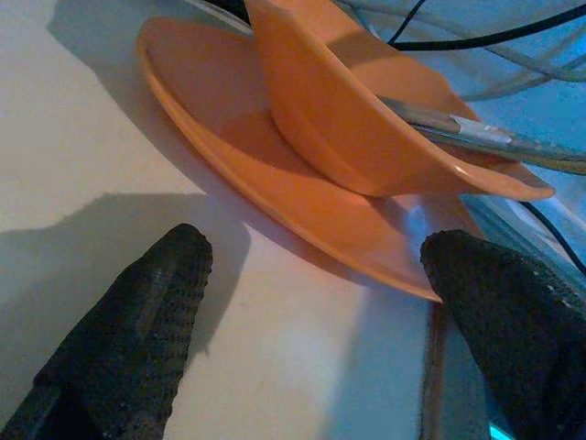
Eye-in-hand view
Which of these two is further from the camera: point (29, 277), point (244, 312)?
point (244, 312)

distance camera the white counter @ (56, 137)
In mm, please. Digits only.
107

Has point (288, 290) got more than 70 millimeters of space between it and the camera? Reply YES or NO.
YES.

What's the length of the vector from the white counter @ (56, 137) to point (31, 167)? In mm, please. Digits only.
14

